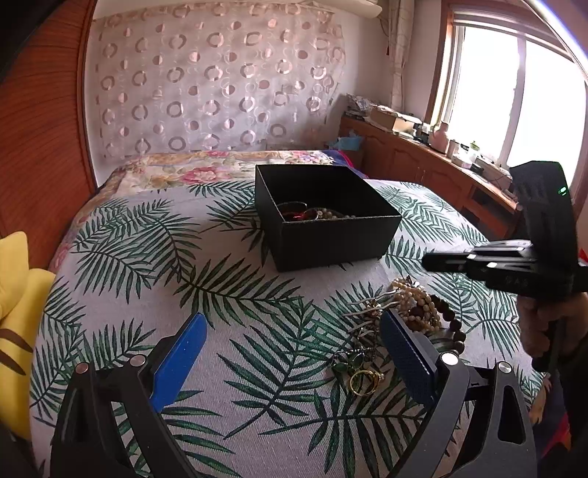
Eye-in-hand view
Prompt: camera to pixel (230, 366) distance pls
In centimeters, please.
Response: roughly 14 centimeters

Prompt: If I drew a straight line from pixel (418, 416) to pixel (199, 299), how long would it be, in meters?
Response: roughly 0.20 meters

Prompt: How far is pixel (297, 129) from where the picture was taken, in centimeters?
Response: roughly 193 centimeters

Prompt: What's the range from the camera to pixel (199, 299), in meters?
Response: roughly 0.17 meters

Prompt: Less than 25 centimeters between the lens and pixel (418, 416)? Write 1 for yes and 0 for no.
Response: 1

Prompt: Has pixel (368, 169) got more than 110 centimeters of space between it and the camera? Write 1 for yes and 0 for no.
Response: 1

